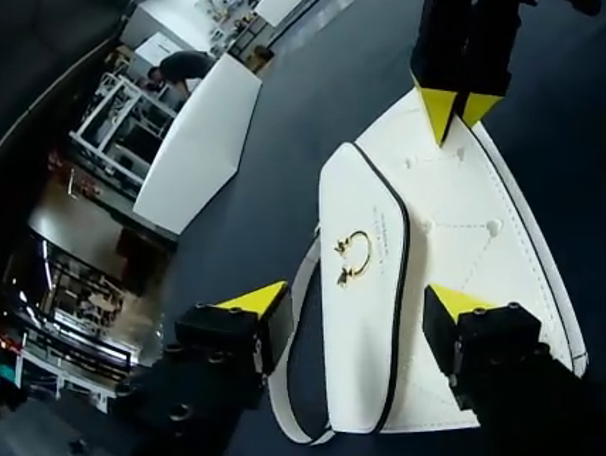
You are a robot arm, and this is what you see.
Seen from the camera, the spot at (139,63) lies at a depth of 3.967 metres.
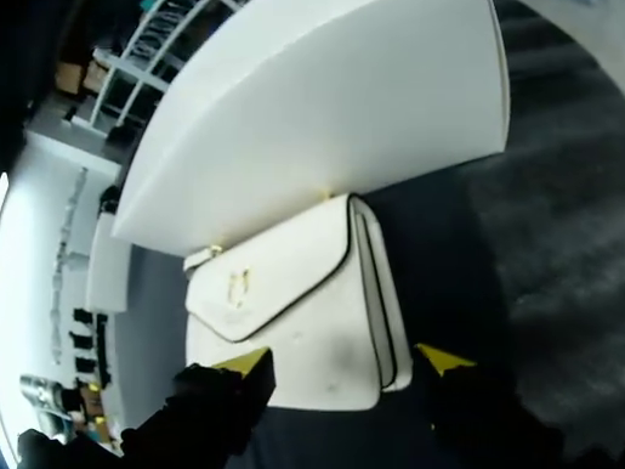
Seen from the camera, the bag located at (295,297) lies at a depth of 0.145 metres.
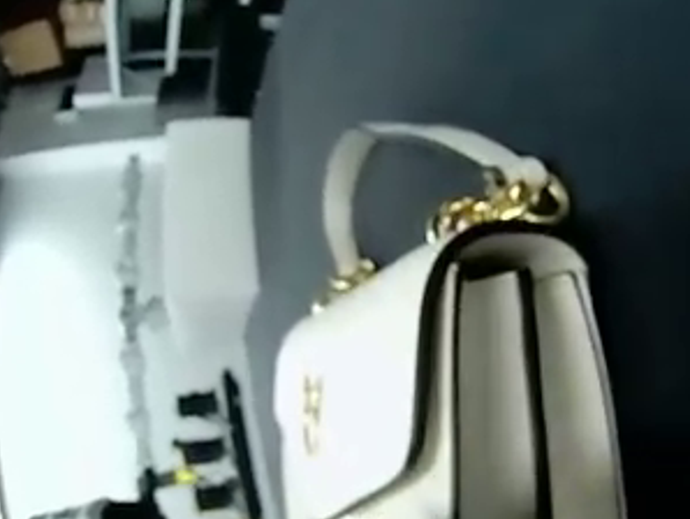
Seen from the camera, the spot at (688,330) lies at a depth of 0.090 metres.
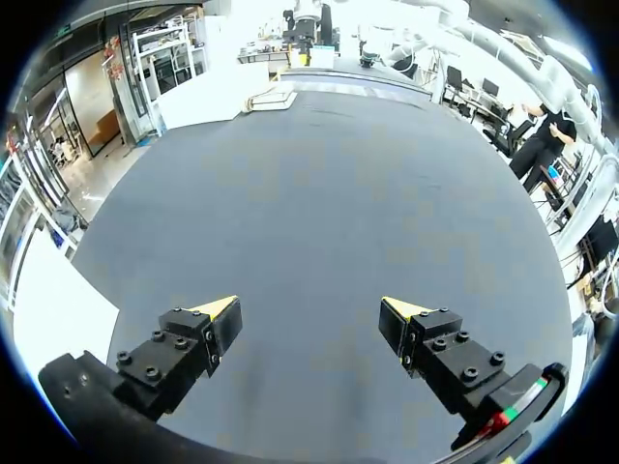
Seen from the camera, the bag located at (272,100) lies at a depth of 0.619 metres.
